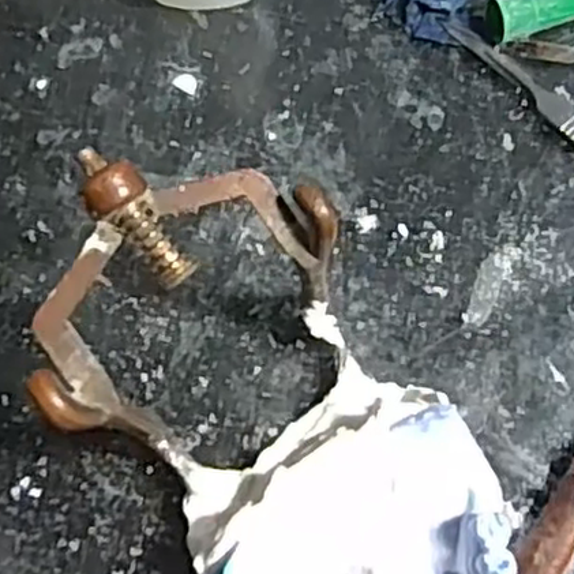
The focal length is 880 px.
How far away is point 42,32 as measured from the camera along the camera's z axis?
258 mm

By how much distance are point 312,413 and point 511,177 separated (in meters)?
0.081

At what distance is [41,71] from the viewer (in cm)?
25.6

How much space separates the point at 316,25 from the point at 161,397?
112mm

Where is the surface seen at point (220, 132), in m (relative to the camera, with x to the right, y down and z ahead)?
(-0.018, -0.043, 0.244)

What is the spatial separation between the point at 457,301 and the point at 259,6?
10.6cm

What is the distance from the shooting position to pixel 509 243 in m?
0.226

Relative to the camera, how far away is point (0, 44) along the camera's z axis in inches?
10.18

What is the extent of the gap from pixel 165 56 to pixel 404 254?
90 mm

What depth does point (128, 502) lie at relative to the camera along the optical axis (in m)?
0.220

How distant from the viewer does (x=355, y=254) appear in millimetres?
230

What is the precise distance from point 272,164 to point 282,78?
2.7cm

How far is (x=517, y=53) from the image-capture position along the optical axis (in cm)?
23.8

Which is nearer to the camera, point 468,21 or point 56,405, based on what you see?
point 56,405

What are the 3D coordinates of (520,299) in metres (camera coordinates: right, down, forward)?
(0.060, 0.003, 0.222)

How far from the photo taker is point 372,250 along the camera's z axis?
22.9 centimetres

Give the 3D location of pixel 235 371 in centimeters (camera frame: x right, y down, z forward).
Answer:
(-1.2, 2.0, 22.6)

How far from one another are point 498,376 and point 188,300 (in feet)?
0.263

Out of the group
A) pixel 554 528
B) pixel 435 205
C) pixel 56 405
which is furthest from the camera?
pixel 435 205

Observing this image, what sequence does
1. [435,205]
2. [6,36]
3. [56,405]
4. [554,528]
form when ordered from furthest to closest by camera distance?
1. [6,36]
2. [435,205]
3. [554,528]
4. [56,405]

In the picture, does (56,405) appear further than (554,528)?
No

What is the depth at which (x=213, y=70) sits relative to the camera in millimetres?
249

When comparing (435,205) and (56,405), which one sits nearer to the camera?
(56,405)
